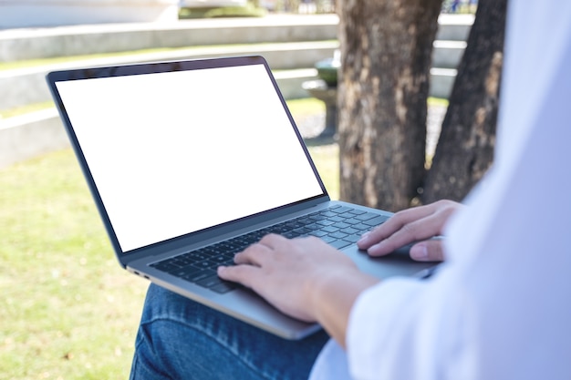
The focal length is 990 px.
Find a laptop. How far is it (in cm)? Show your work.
Location: (205, 177)
Opposite edges: (49, 73), (413, 275)
Apparent size = sqrt((413 - 49)^2 + (275 - 73)^2) = 416 px
Physical size ≈ 34.7 cm
Distance from the camera = focal length * physical size / apparent size = 990 * 34.7 / 416 = 82.6 cm
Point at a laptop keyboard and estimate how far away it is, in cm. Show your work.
Location: (309, 224)
Opposite edges: (152, 266), (386, 217)
Apparent size = sqrt((386 - 152)^2 + (266 - 217)^2) = 239 px
Physical size ≈ 19.5 cm
Distance from the camera = focal length * physical size / apparent size = 990 * 19.5 / 239 = 80.8 cm
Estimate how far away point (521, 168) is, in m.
0.499
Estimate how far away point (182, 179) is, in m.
0.826
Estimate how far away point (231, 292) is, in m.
0.683
